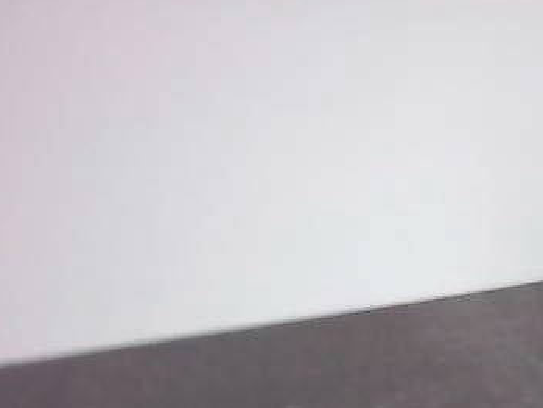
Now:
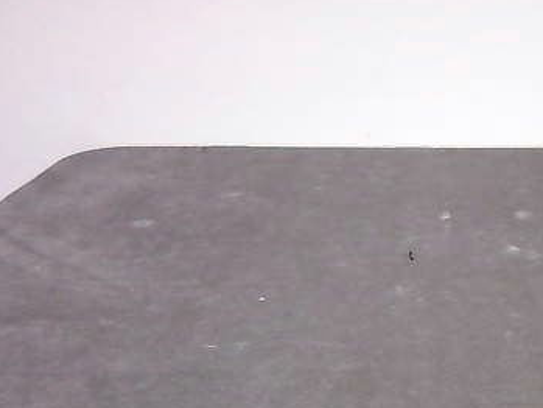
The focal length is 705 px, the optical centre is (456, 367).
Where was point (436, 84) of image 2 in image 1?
[198, 281]
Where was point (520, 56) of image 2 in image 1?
[273, 249]
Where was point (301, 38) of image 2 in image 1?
[54, 261]
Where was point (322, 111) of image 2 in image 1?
[88, 319]
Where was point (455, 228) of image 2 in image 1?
out of view
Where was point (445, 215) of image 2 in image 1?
out of view
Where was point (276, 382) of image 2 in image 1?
out of view
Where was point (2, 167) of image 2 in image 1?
out of view
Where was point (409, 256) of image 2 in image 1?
out of view
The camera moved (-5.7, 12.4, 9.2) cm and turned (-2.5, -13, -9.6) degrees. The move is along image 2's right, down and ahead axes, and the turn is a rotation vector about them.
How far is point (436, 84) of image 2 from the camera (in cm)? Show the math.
Match in image 1: (198, 281)
Lens distortion: small
With the camera's turn undone = (198, 281) rotated by (2.5, 13, 9.6) degrees = (386, 228)
Shift in y = 228 - 84 = 144 px
Pixels from centre = 228 - 367 = -139 px
Depth = (focal length × move down - pixels from centre × move ahead) / shift = (705 × 12.4 - (-139) × 9.2) / 144 = (8742 - (-1278.8)) / 144 = 10020.8 / 144 = 69.6 cm
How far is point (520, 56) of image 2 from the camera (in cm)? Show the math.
Match in image 1: (273, 249)
Lens distortion: small
With the camera's turn undone = (273, 249) rotated by (2.5, 13, 9.6) degrees = (459, 206)
Shift in y = 206 - 56 = 150 px
Pixels from centre = 206 - 367 = -161 px
Depth = (focal length × move down - pixels from centre × move ahead) / shift = (705 × 12.4 - (-161) × 9.2) / 150 = (8742 - (-1481.2)) / 150 = 10223.2 / 150 = 68.2 cm
